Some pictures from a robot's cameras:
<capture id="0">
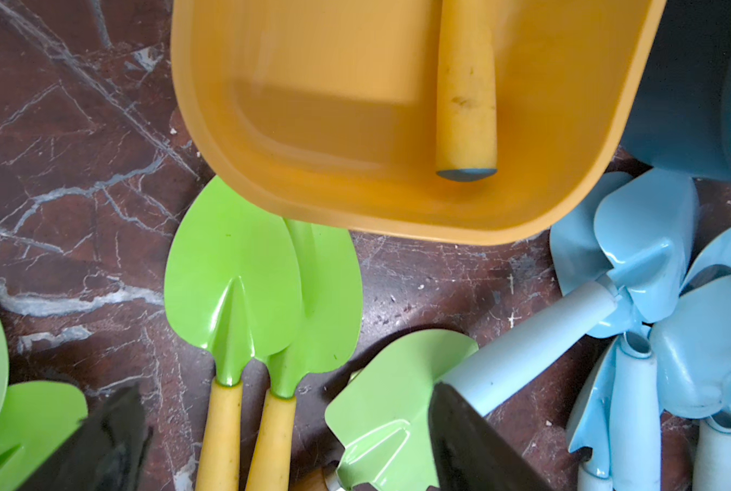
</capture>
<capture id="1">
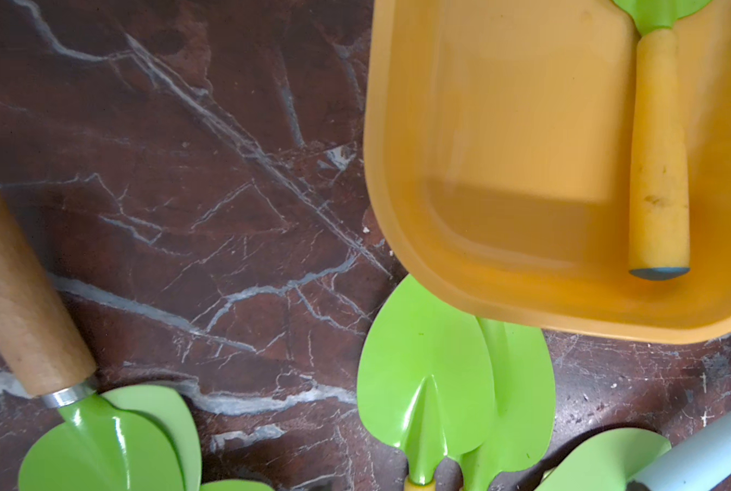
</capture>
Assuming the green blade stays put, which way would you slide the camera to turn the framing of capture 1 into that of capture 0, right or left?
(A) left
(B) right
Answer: (B)
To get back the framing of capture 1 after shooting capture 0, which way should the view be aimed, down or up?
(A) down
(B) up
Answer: (B)
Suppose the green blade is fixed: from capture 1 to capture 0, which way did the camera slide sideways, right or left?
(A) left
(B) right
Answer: (B)
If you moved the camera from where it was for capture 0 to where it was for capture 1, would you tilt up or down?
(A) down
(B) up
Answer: (B)
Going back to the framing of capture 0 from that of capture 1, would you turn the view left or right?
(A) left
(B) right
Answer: (B)
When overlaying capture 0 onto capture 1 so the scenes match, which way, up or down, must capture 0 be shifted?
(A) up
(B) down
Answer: (B)
